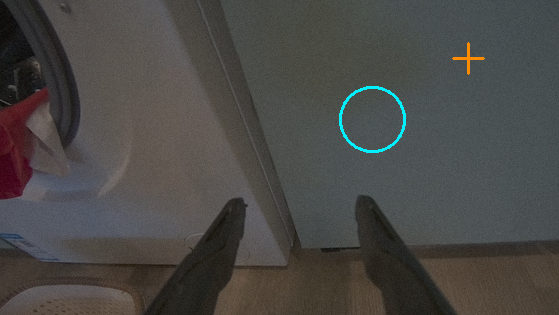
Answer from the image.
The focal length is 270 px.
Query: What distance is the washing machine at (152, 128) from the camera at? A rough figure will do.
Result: 294 millimeters
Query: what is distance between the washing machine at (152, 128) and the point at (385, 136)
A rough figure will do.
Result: 242 millimeters
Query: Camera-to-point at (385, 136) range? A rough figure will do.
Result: 268 millimeters
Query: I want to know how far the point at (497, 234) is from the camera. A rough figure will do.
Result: 359 millimeters
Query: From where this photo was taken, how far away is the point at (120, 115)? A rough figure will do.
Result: 306 millimeters
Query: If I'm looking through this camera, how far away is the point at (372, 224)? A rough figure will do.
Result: 86 millimeters
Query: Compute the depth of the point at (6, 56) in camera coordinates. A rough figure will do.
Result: 507 millimeters
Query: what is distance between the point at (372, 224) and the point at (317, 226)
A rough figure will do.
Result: 316 millimeters
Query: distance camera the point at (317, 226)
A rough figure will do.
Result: 391 millimeters
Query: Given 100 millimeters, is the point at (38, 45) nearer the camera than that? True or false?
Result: false
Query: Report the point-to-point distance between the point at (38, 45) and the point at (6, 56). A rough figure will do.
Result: 370 millimeters
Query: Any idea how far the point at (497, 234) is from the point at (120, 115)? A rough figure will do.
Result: 510 millimeters
